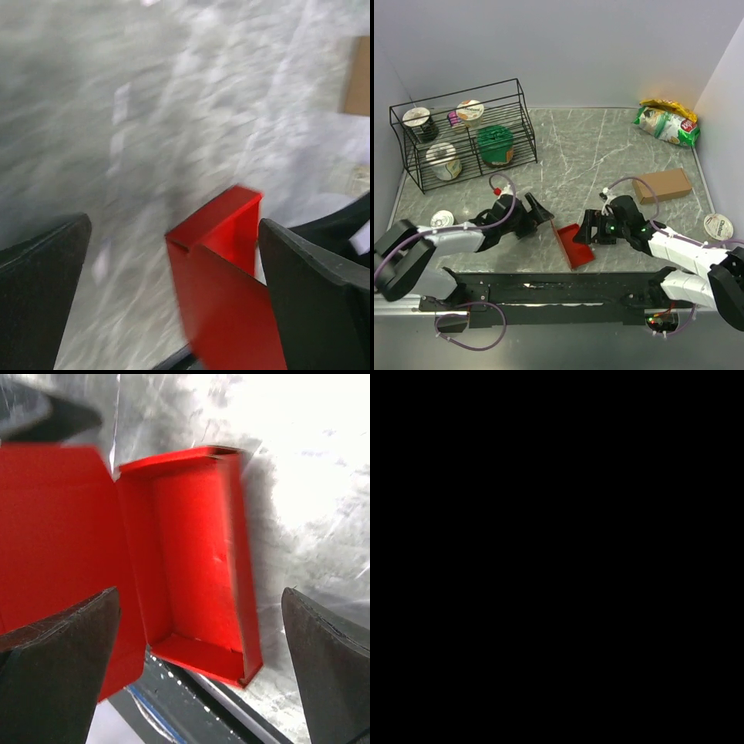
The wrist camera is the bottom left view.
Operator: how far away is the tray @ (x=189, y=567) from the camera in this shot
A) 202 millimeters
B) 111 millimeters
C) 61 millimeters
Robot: A
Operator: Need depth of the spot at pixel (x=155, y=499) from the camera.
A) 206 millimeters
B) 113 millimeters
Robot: A
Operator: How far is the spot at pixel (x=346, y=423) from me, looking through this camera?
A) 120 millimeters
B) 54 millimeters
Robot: A
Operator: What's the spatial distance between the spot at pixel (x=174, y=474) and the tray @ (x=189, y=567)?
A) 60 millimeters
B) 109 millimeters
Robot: A
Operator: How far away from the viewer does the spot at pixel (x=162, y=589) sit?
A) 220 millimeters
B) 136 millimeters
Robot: A
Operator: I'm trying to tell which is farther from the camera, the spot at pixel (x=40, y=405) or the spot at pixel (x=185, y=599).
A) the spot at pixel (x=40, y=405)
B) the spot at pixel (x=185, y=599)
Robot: B
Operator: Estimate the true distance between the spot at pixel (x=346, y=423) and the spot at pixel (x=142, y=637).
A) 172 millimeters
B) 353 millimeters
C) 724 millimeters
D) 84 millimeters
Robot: A
